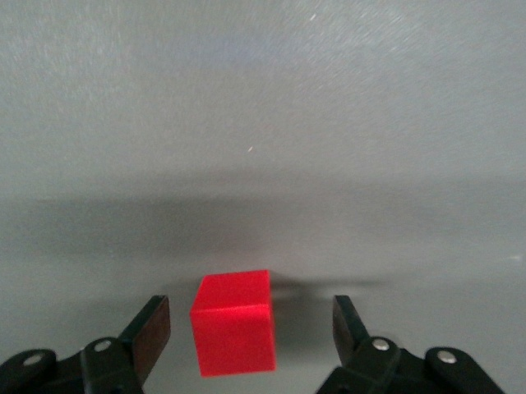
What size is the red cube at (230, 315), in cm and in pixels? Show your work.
Actual size ≈ 4.7 cm
Edges: (227, 273), (236, 373)
Size in the image = √((236 − 227)² + (373 − 273)²) = 100 px
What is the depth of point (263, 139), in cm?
15.5
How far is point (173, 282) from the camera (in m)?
0.169
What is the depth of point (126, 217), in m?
0.162
